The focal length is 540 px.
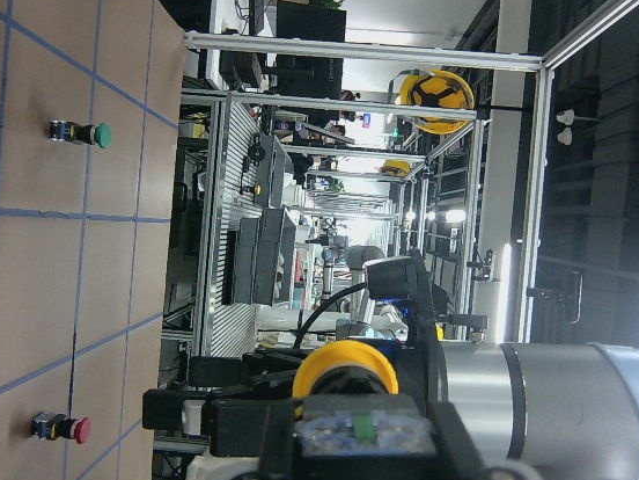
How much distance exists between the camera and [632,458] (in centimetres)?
29.6

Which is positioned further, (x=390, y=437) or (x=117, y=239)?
(x=117, y=239)

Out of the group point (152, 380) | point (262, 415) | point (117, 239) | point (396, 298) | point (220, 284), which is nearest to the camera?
point (262, 415)

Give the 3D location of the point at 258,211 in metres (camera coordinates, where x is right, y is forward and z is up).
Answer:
(-0.295, 2.607, 0.138)

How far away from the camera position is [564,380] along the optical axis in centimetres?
31.5

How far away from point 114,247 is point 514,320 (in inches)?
38.03

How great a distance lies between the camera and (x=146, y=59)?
113.0 cm

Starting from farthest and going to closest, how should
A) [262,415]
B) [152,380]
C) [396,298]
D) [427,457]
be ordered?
[152,380] > [396,298] > [262,415] > [427,457]

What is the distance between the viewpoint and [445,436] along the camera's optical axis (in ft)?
0.44

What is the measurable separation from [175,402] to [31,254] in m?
0.56

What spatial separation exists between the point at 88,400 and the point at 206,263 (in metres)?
0.95

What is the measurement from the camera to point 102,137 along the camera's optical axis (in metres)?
0.82

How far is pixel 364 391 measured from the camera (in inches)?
6.46

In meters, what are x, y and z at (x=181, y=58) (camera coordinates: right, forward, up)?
(-0.350, 1.357, 0.458)

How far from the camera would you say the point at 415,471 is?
0.408 feet

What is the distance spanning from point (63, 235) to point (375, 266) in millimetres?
678

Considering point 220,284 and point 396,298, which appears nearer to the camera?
point 396,298

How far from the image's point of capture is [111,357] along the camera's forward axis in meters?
1.08

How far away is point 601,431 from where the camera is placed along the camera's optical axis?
0.30 m

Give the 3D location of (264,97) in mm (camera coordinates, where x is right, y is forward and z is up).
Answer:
(-208, 2025, 535)

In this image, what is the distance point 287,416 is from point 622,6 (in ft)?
3.54

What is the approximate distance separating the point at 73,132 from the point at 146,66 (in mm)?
386

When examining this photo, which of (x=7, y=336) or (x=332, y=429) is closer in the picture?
(x=332, y=429)
